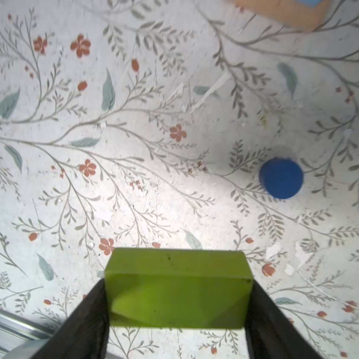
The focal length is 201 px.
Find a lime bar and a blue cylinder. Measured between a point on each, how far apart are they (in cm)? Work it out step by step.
Lime bar: at (177, 270), depth ≈ 8.2 cm
Blue cylinder: at (280, 177), depth ≈ 15.7 cm
Offset across the image ≈ 8.7 cm
Depth offset = 15.7 − 8.2 = 7.5 cm
Straight-line distance = √(offset across the image² + depth offset²) = √(8.7² + 7.5²) = 11.5 cm
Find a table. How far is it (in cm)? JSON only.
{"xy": [57, 124], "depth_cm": 18.2}
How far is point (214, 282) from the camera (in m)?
0.08
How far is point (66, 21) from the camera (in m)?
0.17
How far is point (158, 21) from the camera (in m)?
0.16
